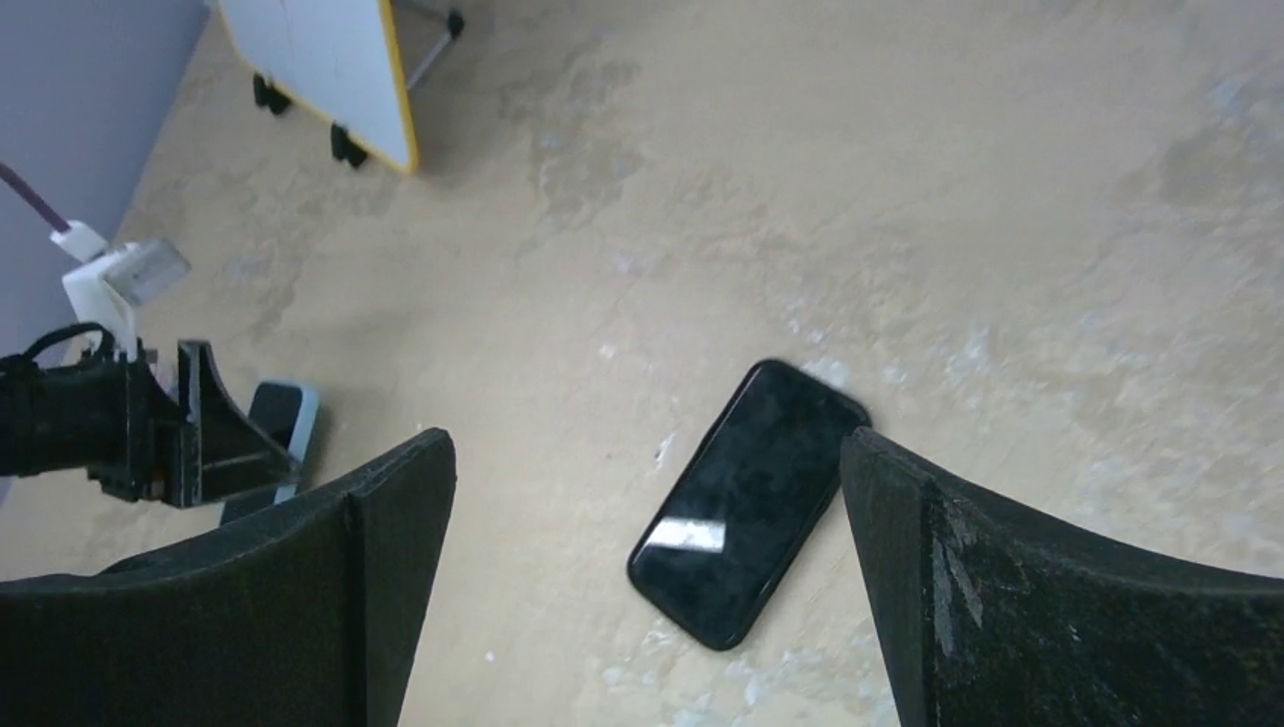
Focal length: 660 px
**Question:** If you measured the glossy black case near 772,446 with a tape, what would you get along its longest side in cm?
**Answer:** 14.9 cm

**Question:** Verify: width of the glossy black case near 772,446 > 6 cm?
**Answer:** yes

**Question:** Tell me the distance from the camera to the glossy black case near 772,446. Measure in cm.
**Answer:** 35.4 cm

